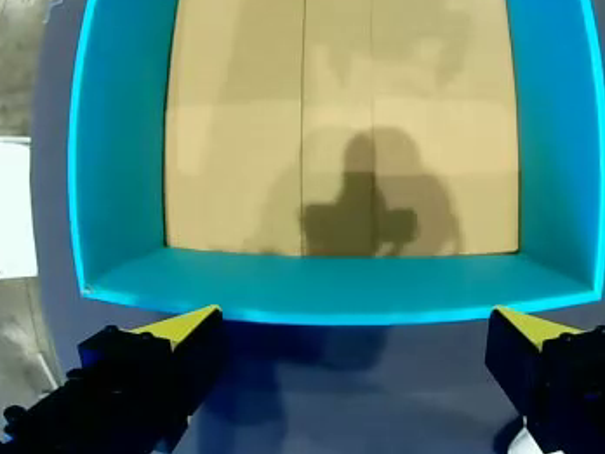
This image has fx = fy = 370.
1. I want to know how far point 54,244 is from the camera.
40.3 cm
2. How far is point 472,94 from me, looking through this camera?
30.5 cm
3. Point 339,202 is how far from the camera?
33.8 cm
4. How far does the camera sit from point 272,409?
38.8 cm
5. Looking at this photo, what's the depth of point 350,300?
23.5 cm
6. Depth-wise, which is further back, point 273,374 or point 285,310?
point 273,374
